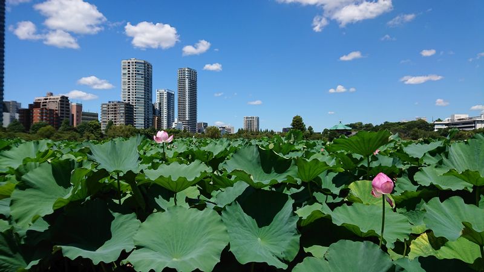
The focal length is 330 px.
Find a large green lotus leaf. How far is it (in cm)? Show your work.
Position in the image: (94, 232)
Edge pixels: (53, 231), (135, 232)
Apparent size = √((135 - 53)² + (232 - 231)²) = 82 px
Actual size ≈ 55.5 cm
Distance = focal length · actual size / apparent size = 330 · 55.5 / 82 = 223.4 cm
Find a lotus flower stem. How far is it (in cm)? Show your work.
Position in the image: (382, 221)
Edge pixels: (380, 248), (383, 197)
Apparent size = √((383 - 380)² + (248 - 197)²) = 51 px
Actual size ≈ 30.3 cm
Distance = focal length · actual size / apparent size = 330 · 30.3 / 51 = 196.1 cm
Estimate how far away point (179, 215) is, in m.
2.177
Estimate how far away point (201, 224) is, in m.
2.137
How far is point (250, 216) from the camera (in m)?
2.257
